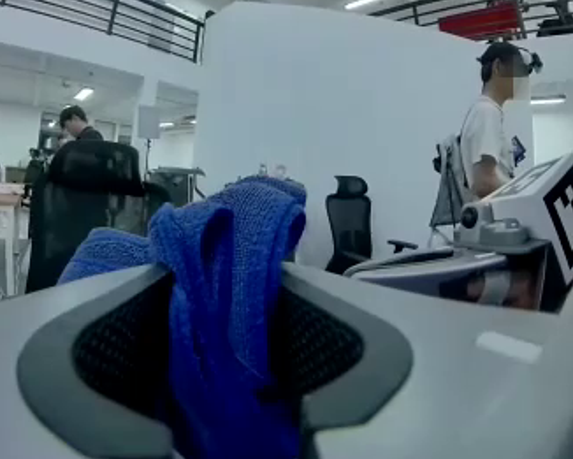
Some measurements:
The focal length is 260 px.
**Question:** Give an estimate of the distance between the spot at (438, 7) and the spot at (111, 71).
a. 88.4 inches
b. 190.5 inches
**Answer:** b

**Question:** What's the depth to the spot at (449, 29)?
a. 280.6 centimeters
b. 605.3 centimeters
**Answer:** a

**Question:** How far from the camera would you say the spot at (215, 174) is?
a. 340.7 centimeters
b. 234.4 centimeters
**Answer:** a

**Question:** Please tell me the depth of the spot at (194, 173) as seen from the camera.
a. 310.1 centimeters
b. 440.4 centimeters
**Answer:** a

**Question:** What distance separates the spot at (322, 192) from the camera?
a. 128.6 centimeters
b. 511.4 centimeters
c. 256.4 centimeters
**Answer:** c

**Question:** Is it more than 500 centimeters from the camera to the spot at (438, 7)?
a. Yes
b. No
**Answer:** b

